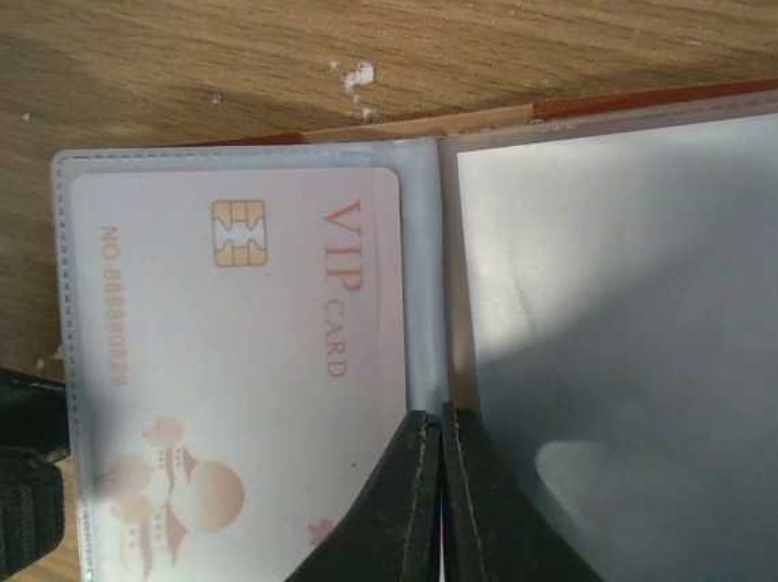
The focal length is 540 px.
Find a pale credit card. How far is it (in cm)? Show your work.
Pixel: (238, 337)
Endpoints: (75, 381), (403, 369)
Size in the image = sqrt((403 - 75)^2 + (381 - 369)^2) = 328 px
Real size: about 5.7 cm
Distance = focal length * real size / size in the image = 540 * 5.7 / 328 = 9.4 cm
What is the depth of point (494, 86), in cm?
9.4
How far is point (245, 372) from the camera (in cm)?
9.3
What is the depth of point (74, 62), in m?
0.116
